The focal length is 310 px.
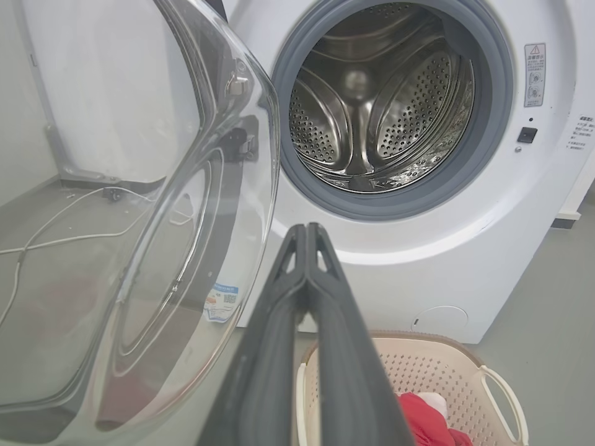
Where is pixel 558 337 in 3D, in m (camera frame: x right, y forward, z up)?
(0.641, 0.702, -0.285)

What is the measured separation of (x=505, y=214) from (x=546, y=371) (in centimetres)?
43.3

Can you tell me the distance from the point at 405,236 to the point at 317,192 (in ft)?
0.572

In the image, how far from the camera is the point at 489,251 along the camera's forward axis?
50.9cm

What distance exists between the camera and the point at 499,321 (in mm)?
742

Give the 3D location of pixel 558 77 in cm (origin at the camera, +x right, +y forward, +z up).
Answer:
(34.7, 37.0, 19.4)

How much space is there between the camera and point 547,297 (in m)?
0.817

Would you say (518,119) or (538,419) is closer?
(518,119)

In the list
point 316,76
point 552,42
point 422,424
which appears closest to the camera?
point 552,42

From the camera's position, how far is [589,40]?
330 millimetres

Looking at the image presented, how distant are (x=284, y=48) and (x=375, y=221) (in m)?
0.299

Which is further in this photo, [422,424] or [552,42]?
[422,424]

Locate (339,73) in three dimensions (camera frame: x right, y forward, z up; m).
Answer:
(0.105, 0.736, 0.371)

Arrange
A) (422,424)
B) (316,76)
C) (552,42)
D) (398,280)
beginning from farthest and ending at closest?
1. (316,76)
2. (398,280)
3. (422,424)
4. (552,42)

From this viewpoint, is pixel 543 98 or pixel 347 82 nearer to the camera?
pixel 543 98

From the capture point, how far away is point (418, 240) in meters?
0.525

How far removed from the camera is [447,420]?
1.693 feet

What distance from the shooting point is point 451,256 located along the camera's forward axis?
20.44 inches

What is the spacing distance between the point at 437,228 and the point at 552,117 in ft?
0.757

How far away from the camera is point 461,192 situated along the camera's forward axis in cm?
47.6

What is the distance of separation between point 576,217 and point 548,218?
0.919 metres

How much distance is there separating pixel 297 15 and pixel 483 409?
626 mm

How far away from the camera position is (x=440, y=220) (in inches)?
19.84
